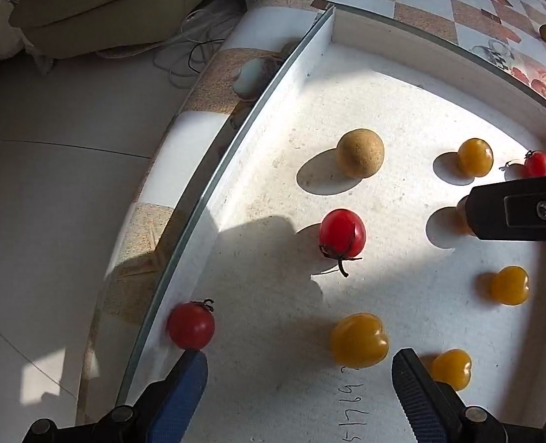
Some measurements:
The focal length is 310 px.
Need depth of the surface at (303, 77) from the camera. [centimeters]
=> 18.7 cm
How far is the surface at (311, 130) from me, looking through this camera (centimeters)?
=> 17.4 cm
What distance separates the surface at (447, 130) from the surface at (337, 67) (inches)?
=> 3.4 in
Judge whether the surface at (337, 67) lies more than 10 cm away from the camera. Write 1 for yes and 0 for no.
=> 1
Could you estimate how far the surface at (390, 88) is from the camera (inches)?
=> 7.2 in
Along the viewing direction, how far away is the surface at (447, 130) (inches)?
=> 6.7 in
